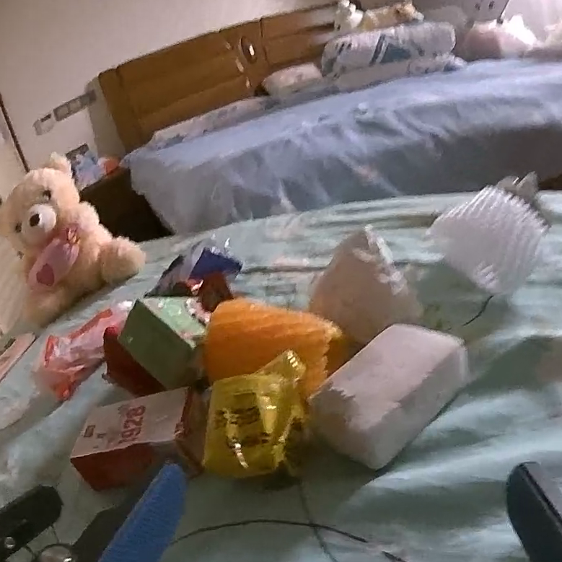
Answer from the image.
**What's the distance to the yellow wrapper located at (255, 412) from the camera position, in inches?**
Looks like 8.1 inches.

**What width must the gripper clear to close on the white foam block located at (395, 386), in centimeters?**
About 5.2 centimeters.

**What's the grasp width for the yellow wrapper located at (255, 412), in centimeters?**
Close to 4.7 centimeters.

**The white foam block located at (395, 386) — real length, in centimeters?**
Probably 8.3 centimeters.

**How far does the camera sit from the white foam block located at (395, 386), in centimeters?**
The camera is 21.2 centimeters from the white foam block located at (395, 386).

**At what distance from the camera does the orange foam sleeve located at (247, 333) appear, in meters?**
It's about 0.243 meters away.

